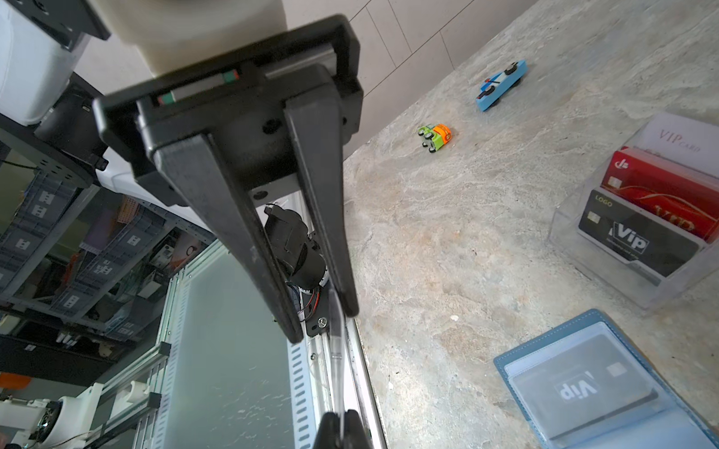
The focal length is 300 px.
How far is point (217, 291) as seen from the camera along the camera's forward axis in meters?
0.69

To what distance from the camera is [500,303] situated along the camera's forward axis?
0.35 m

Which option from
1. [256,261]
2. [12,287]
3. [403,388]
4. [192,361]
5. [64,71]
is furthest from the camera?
[12,287]

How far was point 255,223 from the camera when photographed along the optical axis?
0.11m

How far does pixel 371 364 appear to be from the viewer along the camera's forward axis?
1.281 ft

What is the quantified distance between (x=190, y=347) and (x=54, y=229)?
77.34 inches

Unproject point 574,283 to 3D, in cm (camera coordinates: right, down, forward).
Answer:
(21.6, 5.8, 32.2)

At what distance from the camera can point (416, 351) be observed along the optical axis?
0.37 m

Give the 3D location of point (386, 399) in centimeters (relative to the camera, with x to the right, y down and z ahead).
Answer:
(3.2, 20.1, 35.5)

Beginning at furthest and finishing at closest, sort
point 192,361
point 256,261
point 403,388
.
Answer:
point 192,361, point 403,388, point 256,261

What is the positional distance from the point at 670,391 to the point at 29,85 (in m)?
0.53

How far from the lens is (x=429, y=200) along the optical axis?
1.591 ft

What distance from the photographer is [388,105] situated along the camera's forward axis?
0.70 meters

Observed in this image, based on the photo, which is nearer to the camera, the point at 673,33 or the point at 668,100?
the point at 668,100

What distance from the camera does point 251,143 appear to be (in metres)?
0.12

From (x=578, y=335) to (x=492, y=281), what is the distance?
0.10 meters

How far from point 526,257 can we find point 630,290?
3.66 inches

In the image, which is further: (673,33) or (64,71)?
(673,33)

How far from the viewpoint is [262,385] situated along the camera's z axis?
46.4 centimetres

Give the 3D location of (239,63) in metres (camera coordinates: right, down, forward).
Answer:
(-0.042, -0.052, 0.108)

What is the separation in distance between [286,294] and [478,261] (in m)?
0.33

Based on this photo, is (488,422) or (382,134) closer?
(488,422)

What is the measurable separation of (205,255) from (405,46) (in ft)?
2.26
